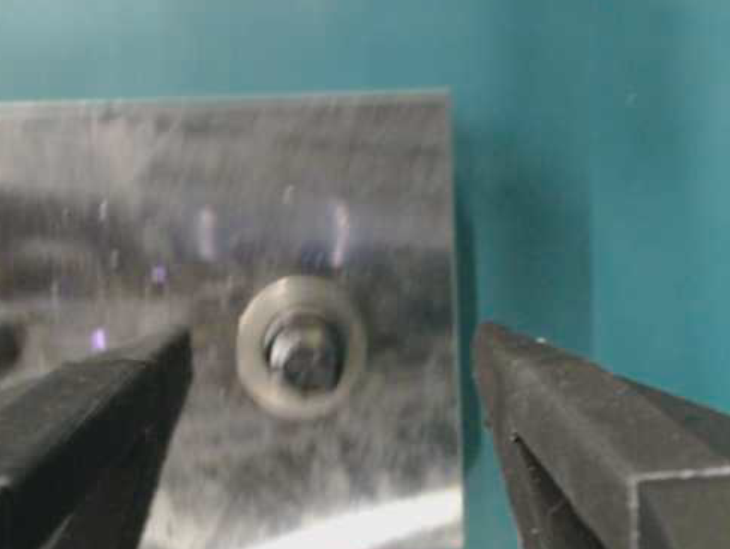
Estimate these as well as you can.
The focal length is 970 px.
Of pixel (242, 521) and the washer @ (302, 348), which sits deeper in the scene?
Pixel (242, 521).
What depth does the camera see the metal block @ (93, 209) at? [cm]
I'd say 19.8 cm.
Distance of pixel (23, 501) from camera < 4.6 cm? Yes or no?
no
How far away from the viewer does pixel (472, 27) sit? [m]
Its depth is about 0.230 m.
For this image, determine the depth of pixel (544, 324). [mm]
236 mm.
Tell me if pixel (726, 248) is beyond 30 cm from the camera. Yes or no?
no
